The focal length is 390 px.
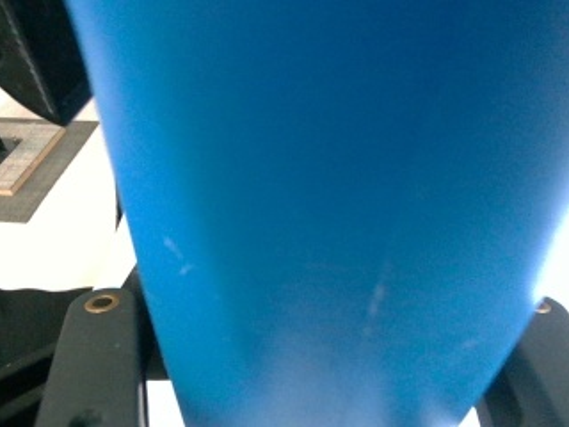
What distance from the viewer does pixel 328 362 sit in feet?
0.20

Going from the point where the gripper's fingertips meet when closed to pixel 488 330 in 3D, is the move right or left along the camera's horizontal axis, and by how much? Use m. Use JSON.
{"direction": "right", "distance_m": 0.030}

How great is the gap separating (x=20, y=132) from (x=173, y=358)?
1.66 meters

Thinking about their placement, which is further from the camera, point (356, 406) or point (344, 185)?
point (356, 406)

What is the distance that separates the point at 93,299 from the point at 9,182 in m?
1.38

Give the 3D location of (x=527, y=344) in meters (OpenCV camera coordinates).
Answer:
(0.043, 0.023, 0.072)

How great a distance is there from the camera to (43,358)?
0.229ft

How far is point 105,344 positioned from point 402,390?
0.171ft

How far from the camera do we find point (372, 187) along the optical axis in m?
0.04

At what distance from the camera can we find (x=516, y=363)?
7.0 centimetres

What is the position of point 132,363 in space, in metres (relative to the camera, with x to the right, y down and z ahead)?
(-0.025, 0.025, 0.062)

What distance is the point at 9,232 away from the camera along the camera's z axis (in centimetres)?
104.6

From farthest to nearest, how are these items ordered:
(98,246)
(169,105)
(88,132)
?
(88,132)
(98,246)
(169,105)

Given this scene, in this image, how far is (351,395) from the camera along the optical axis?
66 mm

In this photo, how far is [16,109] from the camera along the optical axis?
1.50 meters

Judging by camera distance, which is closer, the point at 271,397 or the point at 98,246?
the point at 271,397

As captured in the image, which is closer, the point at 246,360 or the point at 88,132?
the point at 246,360

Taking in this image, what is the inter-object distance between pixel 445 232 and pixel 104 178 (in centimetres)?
135.6

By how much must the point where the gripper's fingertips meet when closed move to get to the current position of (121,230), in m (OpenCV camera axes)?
(-0.109, 0.003, 0.136)

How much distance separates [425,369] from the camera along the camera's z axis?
2.48 inches

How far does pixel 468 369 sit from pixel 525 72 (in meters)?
0.05

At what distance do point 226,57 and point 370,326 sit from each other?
0.04 meters

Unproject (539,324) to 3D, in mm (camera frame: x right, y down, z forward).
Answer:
(48, 21, 77)

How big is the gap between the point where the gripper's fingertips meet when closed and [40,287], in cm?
103.5

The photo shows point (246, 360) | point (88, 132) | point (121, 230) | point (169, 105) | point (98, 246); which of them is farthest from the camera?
point (88, 132)

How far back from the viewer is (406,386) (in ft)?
0.21

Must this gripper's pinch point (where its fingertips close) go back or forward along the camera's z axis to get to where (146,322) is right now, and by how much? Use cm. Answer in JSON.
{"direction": "back", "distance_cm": 3.4}
